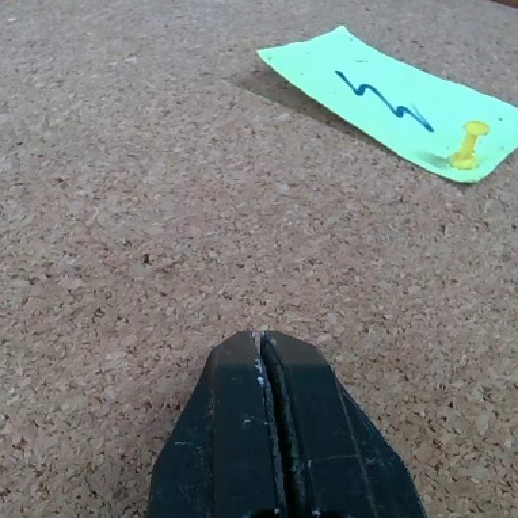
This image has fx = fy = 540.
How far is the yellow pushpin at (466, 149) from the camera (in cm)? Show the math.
Actual size ≈ 1.5 cm
Endpoints: (460, 167), (477, 121)
Size in the image = √((477 - 460)² + (167 - 121)²) = 49 px
Depth = focal length · actual size / size in the image = 540 · 1.5 / 49 = 16.5 cm
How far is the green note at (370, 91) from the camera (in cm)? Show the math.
Actual size ≈ 8.6 cm
Endpoints: (274, 47), (507, 154)
Size in the image = √((507 - 274)² + (154 - 47)²) = 256 px
Depth = focal length · actual size / size in the image = 540 · 8.6 / 256 = 18.1 cm
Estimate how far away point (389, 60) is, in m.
0.19
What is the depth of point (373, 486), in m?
0.06
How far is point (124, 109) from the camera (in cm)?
16.7
